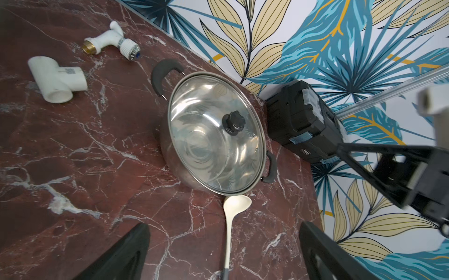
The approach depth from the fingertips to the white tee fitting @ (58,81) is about 201 mm.
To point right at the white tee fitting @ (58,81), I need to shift 264 mm left and 53 mm up.
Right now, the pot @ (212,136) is 373 mm from the gripper tips.
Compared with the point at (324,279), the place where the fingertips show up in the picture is higher.
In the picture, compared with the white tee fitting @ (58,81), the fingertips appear lower.
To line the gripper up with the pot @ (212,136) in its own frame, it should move 33 mm left and 114 mm down.
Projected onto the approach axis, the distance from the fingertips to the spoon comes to 231 mm.
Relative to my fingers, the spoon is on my right.
